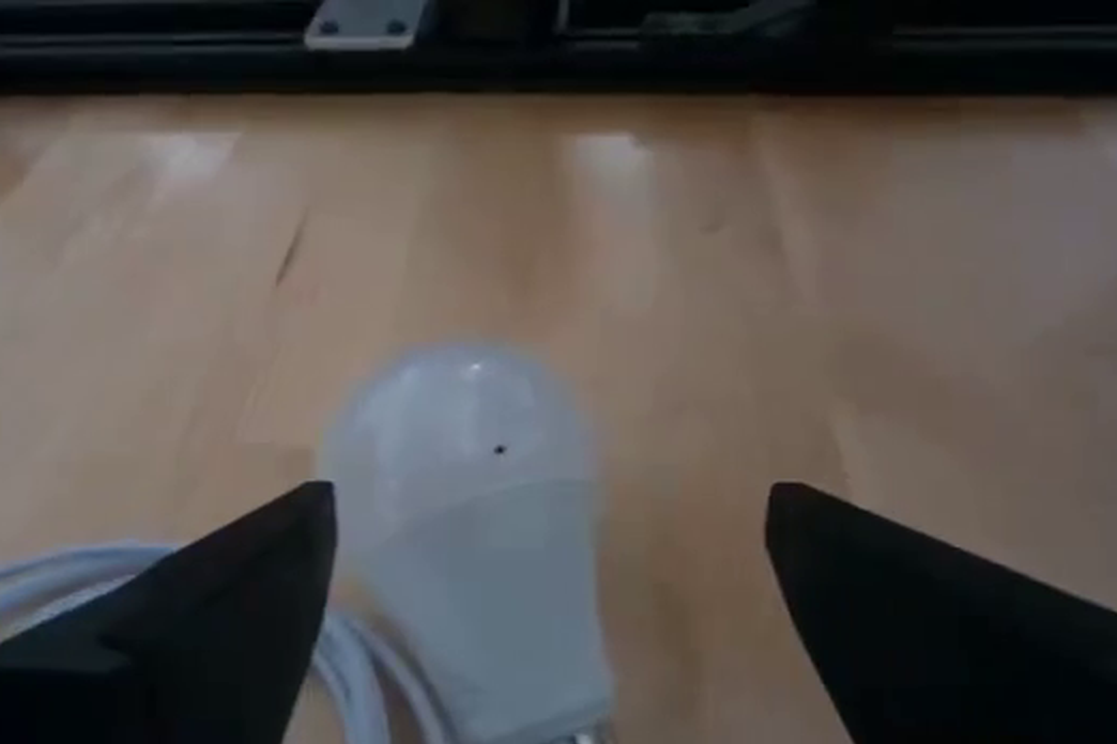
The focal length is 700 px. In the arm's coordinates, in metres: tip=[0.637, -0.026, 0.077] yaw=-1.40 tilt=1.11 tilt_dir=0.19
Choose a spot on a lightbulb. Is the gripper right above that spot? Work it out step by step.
Lightbulb: at (431, 563)
Going straight down, the gripper lands at: (546, 610)
Gap right in the image ~ -0.023 m
Gap up in the image ~ 0.009 m
Image right, in the arm's axes = (cos(yaw), sin(yaw)) = (cos(-1.40), sin(-1.40)) = (0.170, -0.985)
Image up, in the arm's axes = (-sin(yaw), cos(yaw)) = (0.985, 0.170)
Move = gap right * image right + gap up * image up = -0.023 * (0.170, -0.985) + 0.009 * (0.985, 0.170) = (0.005, 0.024) m
New position = tip + move = (0.637, -0.026) + (0.005, 0.024) = (0.642, -0.002) m
Length of the move = sqrt(0.005**2 + 0.024**2) = 0.025 m
Lined up (within 0.02 m)? 0.025 >= 0.02, so no
